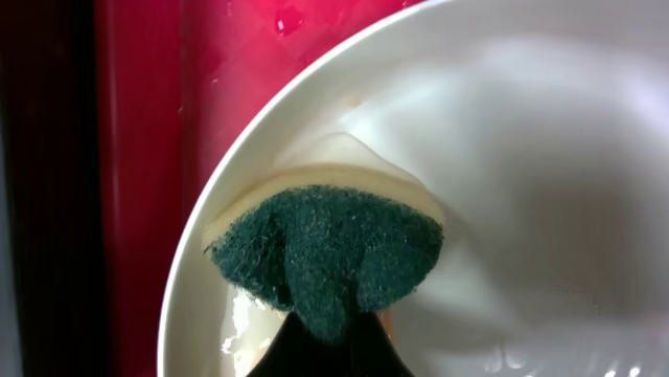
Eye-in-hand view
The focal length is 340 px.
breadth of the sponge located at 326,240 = 4.6 cm
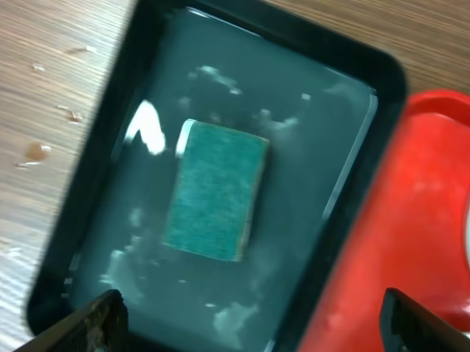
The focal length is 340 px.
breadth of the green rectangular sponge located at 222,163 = 5.5 cm
